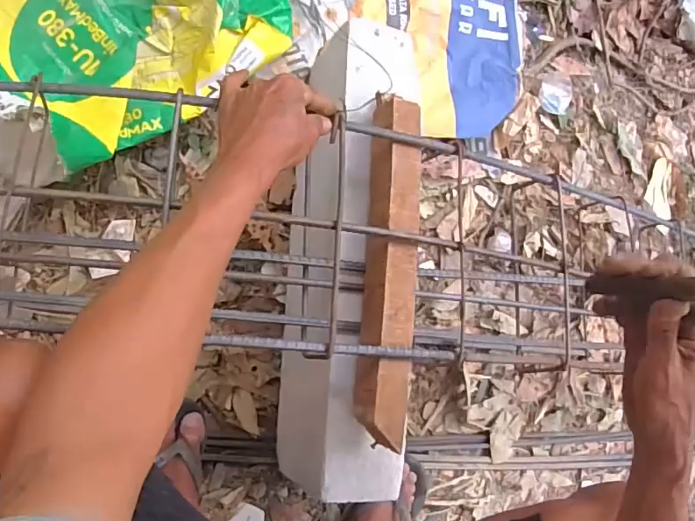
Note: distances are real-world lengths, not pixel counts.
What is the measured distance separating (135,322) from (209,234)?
8.7 centimetres

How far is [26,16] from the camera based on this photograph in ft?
1.949

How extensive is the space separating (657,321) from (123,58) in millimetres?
673

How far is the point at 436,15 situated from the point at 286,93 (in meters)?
0.508

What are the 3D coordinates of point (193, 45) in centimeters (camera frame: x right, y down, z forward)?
(-20.5, -30.4, 68.4)

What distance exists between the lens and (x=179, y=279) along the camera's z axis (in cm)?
33.8

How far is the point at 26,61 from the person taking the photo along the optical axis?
23.53 inches

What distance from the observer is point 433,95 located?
85.6 cm

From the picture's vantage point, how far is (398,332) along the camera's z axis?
52.9cm

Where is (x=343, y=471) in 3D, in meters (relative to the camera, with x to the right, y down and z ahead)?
(-0.003, 0.226, 0.548)

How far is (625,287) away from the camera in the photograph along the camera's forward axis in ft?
1.172

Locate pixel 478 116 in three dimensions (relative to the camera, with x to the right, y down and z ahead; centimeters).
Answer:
(22.4, -24.7, 87.6)

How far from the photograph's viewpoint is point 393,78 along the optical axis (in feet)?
2.095

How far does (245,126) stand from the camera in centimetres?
43.4

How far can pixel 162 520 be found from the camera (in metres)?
0.380

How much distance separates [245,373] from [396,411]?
0.280 metres

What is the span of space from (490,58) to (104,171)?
0.655 metres
